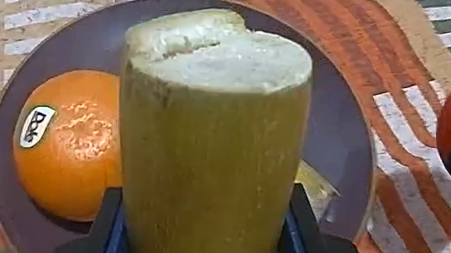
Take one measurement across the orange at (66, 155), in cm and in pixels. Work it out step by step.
Actual size ≈ 6.3 cm
Edge pixels: (64, 73), (68, 219)
Apparent size = √((68 − 64)² + (219 − 73)²) = 146 px
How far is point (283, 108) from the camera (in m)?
0.079
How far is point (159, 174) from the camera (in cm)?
8.3
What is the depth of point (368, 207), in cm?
21.6
